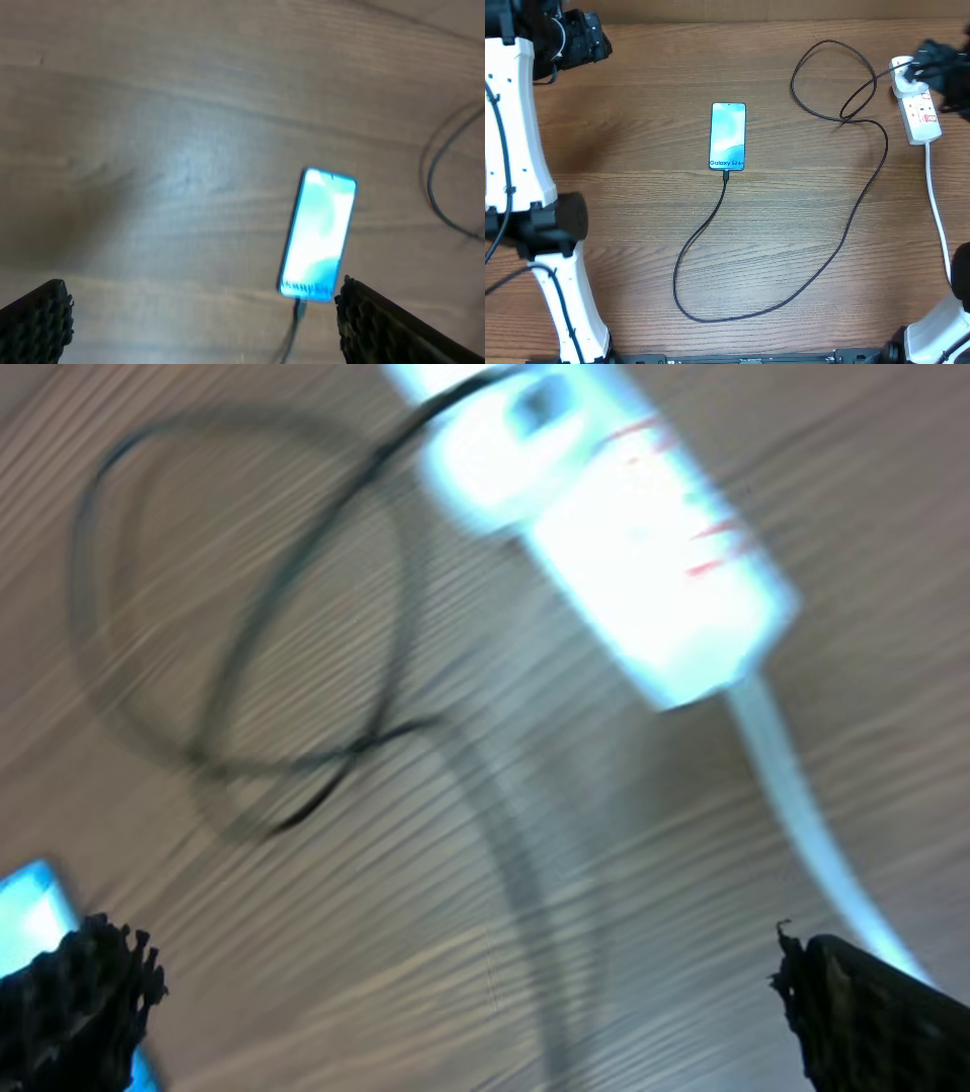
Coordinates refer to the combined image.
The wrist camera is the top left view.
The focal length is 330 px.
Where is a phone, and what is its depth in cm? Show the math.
Pixel: (319, 235)
Opposite edges: (303, 298), (331, 173)
Size in pixels = √((331 − 303)² + (298 − 173)²) = 128 px
True size ≈ 15.8 cm
Depth = focal length × true size / size in pixels = 330 × 15.8 / 128 = 40.7 cm
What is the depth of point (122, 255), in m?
0.359
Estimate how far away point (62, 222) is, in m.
0.343
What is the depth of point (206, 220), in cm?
37.9
